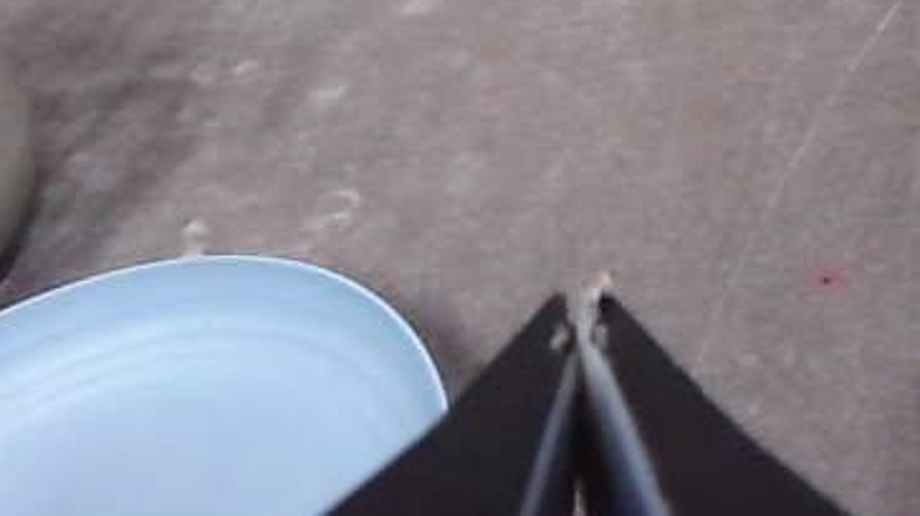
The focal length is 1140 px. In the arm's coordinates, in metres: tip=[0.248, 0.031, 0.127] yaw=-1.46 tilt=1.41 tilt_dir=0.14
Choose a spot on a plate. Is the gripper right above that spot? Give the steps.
Plate: pixel (82, 471)
Where the gripper would land: below the picture
Error right in the picture ≈ -0.153 m
Error up in the picture ≈ 0.103 m
Picture right, in the arm's axes = (cos(yaw), sin(yaw)) = (cos(-1.46), sin(-1.46)) = (0.111, -0.994)
Picture up, in the arm's axes = (-sin(yaw), cos(yaw)) = (0.994, 0.111)
Move = error right × picture right + error up × picture up = -0.153 × (0.111, -0.994) + 0.103 × (0.994, 0.111) = (0.085, 0.164) m
New position = tip + move = (0.248, 0.031) + (0.085, 0.164) = (0.333, 0.195) m
Length of the move = √(0.085² + 0.164²) = 0.185 m
Lined up (within 0.02 m)? 0.185 ≥ 0.02, so no
